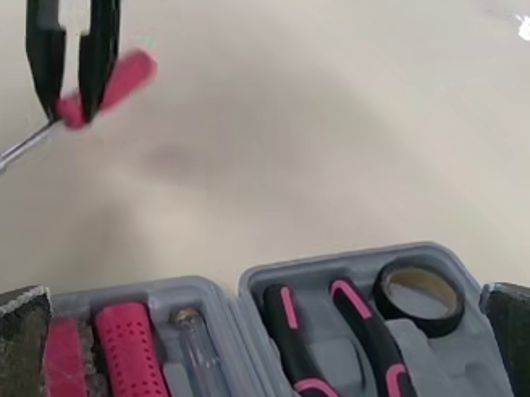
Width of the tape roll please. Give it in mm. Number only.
43

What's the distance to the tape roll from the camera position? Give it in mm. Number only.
310

